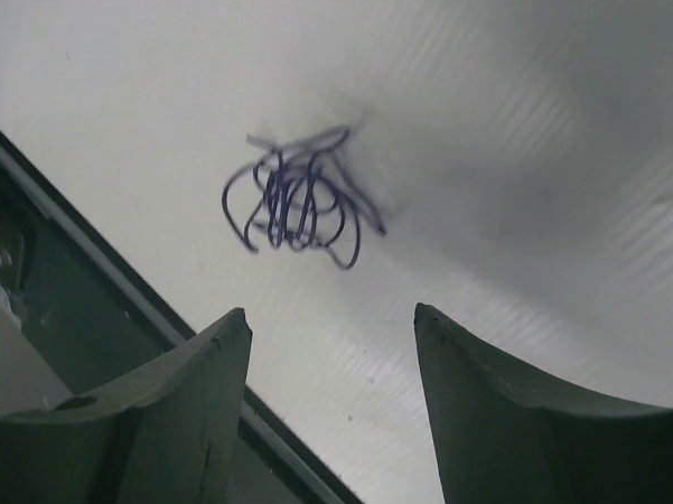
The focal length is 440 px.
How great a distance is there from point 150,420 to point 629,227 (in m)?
0.15

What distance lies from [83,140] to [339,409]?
0.737ft

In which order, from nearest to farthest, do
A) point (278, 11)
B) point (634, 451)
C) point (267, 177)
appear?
1. point (634, 451)
2. point (278, 11)
3. point (267, 177)

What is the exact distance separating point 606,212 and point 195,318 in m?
0.22

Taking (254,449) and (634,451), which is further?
(254,449)

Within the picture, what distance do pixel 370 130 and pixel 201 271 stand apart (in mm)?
132

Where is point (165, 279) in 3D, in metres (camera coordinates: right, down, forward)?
(-0.106, 0.017, 0.270)

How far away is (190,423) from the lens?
87 mm

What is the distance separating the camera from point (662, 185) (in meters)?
0.14

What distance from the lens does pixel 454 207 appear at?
17.0 centimetres

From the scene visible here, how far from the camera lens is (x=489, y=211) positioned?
163mm

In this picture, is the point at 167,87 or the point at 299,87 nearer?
the point at 299,87

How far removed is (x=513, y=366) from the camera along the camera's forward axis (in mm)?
91

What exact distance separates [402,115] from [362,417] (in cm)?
14.7

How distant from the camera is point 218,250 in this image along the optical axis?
0.24 m

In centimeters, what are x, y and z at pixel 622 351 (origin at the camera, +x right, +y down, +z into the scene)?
(10.2, 3.5, 15.4)

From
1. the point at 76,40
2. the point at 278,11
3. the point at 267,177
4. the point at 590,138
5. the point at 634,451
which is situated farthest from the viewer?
the point at 76,40

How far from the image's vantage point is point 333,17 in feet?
0.57

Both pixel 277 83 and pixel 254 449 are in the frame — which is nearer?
pixel 277 83

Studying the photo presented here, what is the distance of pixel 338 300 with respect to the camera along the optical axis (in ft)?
0.69

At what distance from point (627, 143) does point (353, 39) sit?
104mm

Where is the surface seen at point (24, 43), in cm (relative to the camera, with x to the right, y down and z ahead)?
(-19.5, -13.0, 27.4)

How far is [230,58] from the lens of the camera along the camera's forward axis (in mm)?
201
